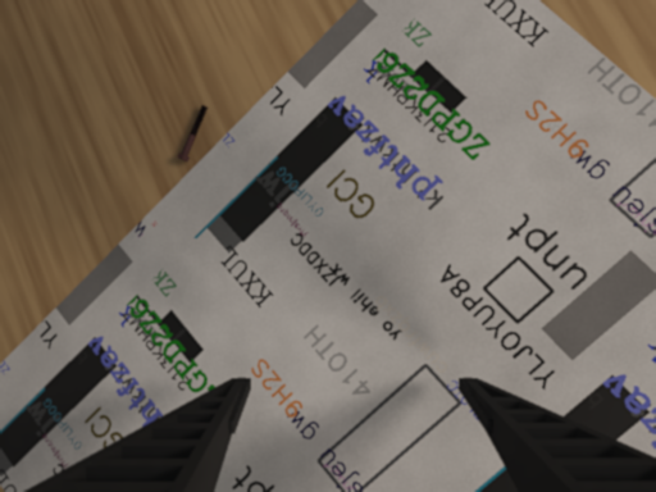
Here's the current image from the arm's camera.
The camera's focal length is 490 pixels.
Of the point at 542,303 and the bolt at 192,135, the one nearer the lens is the point at 542,303.
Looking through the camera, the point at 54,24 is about 22.3 centimetres away.
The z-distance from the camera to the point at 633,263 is 16.8 centimetres.
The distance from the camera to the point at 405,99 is 18.8 centimetres.
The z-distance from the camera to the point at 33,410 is 21.2 centimetres.
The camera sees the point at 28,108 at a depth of 22.3 centimetres.
